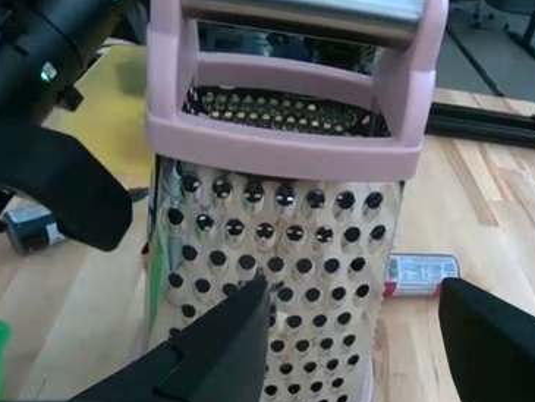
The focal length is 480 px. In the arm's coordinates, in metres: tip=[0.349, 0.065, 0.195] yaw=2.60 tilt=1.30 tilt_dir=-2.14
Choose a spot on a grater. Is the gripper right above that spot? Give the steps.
Grater: pixel (285, 137)
Where the gripper would land: below the image
Offset right in the image ≈ -0.025 m
Offset up in the image ≈ 0.086 m
Image right, in the arm's axes = (cos(yaw), sin(yaw)) = (cos(2.60), sin(2.60)) = (-0.857, 0.516)
Image up, in the arm's axes = (-sin(yaw), cos(yaw)) = (-0.516, -0.857)
Move = offset right · image right + offset up · image up = -0.025 · (-0.857, 0.516) + 0.086 · (-0.516, -0.857) = (-0.023, -0.087) m
Target = tip + move = (0.349, 0.065) + (-0.023, -0.087) = (0.326, -0.022) m
Length of the move = √((-0.023)² + (-0.087)²) = 0.090 m
Lined up (within 0.02 m)? 0.090 ≥ 0.02, so no
